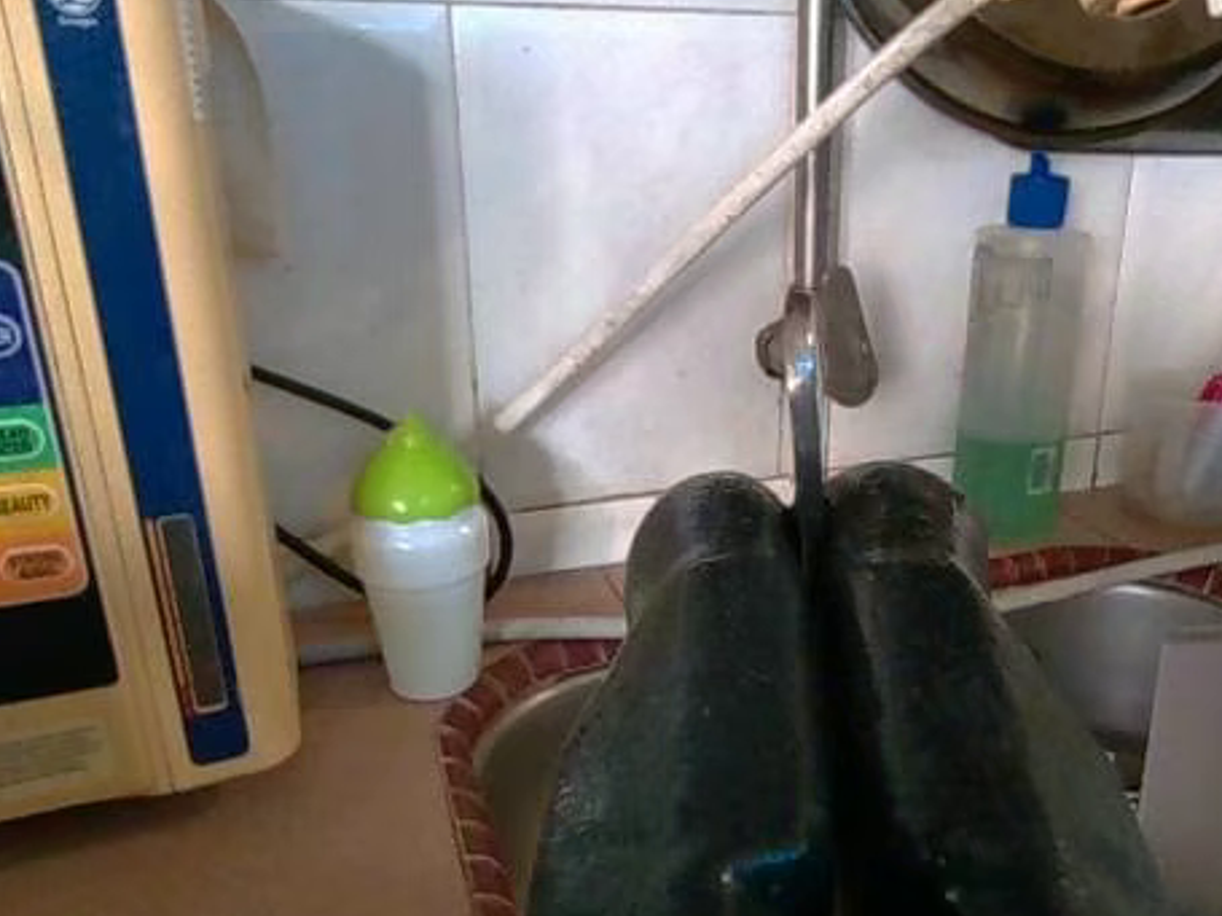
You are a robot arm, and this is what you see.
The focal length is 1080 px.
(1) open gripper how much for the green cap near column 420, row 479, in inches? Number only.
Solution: 1.5
